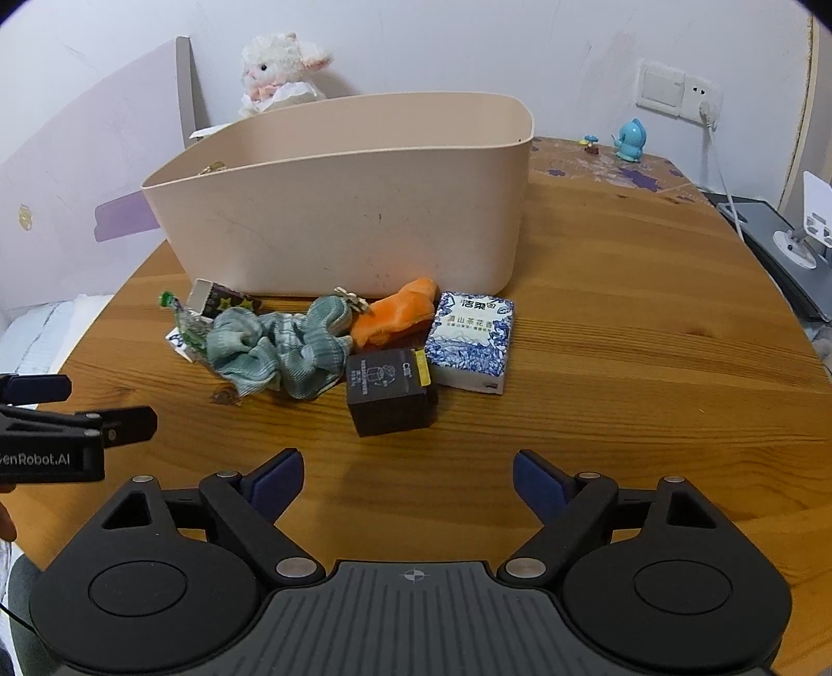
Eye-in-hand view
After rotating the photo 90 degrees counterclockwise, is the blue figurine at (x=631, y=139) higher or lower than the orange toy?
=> Higher
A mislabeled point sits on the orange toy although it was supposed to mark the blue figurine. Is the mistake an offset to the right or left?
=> Left
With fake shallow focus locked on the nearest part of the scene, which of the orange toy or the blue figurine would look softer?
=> The blue figurine
